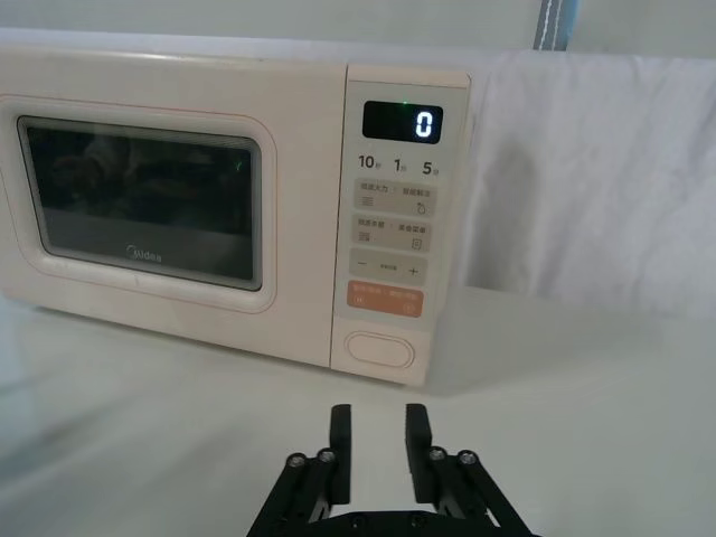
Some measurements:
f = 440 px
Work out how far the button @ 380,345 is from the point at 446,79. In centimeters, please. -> 20.1
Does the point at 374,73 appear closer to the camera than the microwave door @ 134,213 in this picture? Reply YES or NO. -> YES
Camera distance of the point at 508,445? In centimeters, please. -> 33.1
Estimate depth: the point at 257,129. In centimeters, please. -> 31.6
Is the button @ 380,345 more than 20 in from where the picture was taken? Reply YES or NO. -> NO
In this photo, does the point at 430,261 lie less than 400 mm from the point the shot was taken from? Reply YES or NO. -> YES
